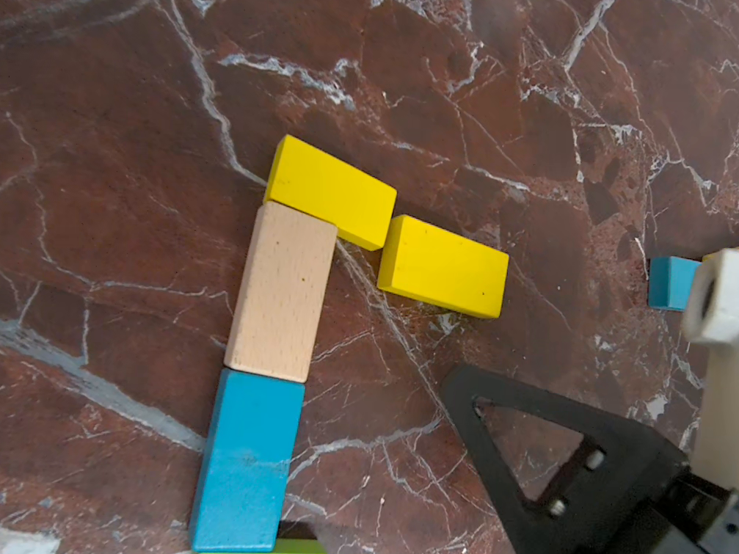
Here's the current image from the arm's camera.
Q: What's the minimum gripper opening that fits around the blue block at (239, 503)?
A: 0.030 m
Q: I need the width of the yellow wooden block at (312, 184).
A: 0.024 m
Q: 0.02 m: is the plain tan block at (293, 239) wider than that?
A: yes
